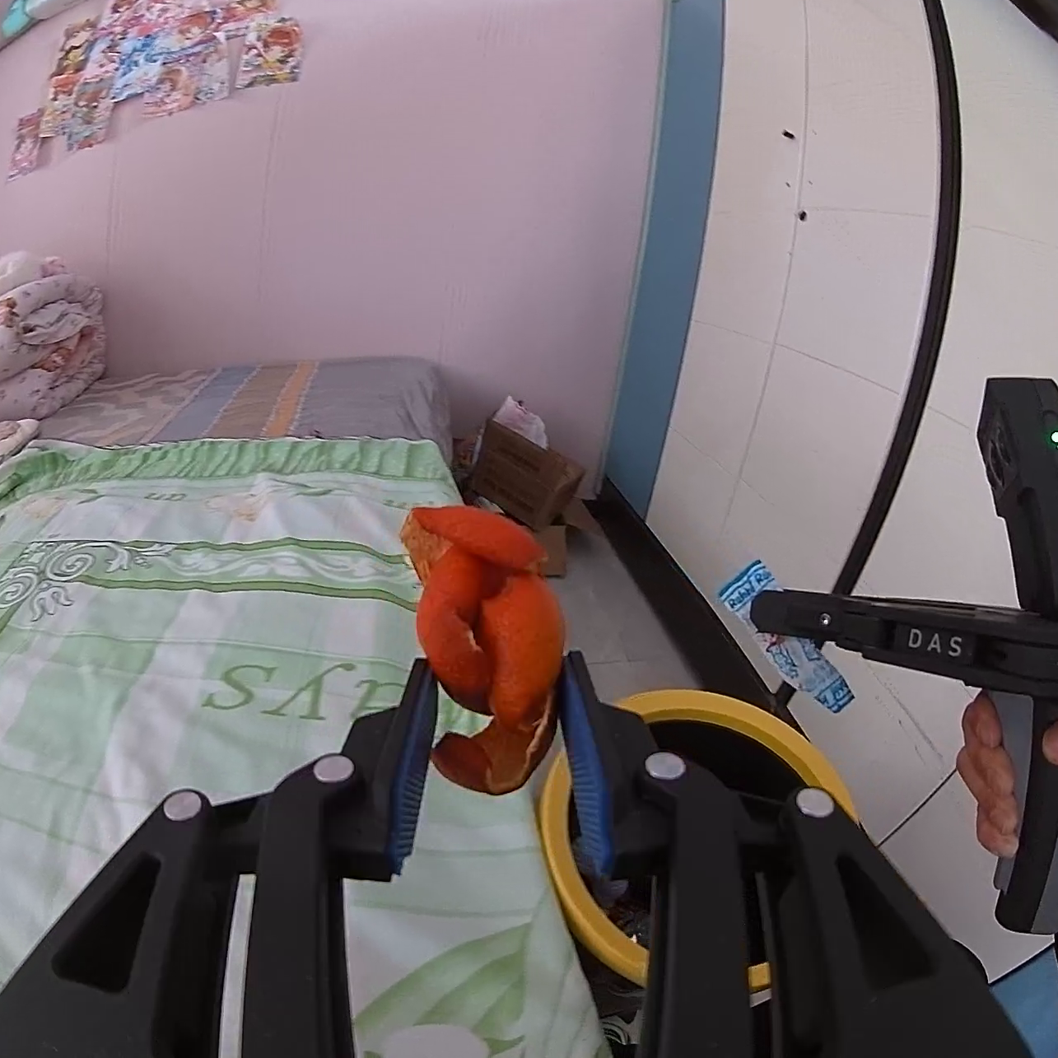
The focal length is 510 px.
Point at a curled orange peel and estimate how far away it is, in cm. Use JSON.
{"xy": [487, 622], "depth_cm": 11.1}
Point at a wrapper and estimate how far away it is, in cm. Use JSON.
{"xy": [796, 647], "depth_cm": 18.7}
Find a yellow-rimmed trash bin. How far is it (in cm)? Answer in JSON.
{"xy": [710, 709], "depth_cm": 41.2}
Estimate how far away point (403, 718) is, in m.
0.090
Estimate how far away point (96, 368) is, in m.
1.230
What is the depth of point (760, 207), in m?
0.832
